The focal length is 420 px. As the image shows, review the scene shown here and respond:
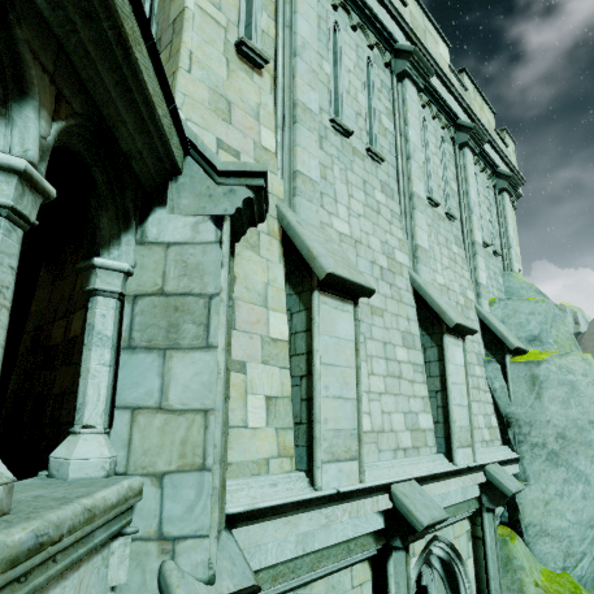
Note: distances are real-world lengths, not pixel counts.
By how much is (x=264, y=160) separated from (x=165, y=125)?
8.58ft

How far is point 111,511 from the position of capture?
2.23 metres

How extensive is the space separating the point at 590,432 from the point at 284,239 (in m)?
8.21

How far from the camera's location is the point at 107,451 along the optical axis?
108 inches

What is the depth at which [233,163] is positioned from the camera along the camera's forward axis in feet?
11.2

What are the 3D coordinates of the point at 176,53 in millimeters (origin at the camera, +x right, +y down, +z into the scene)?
(-1419, -2820, 4946)

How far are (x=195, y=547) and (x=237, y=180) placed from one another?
2766 millimetres

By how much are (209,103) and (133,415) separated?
3.74 meters

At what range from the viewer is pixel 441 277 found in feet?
29.3

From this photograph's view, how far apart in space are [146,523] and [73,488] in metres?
0.66

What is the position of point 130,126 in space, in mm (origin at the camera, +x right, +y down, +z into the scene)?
(-1084, -1100, 2717)

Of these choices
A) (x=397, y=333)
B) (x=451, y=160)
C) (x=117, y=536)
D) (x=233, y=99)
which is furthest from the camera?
(x=451, y=160)

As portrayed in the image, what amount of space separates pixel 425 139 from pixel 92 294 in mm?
9202

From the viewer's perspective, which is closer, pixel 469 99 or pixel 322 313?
pixel 322 313

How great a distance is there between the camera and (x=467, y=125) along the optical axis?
11237mm

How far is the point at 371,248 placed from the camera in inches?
273

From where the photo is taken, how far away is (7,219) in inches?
72.4

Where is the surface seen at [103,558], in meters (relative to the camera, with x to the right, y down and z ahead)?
(-1.22, 1.64, 2.48)

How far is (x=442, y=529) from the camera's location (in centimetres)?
661

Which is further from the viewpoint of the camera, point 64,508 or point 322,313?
point 322,313

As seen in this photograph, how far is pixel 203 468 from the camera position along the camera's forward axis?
285cm

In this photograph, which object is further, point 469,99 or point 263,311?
point 469,99

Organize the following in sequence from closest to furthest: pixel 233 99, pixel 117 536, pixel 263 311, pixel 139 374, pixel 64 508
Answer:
pixel 64 508
pixel 117 536
pixel 139 374
pixel 263 311
pixel 233 99
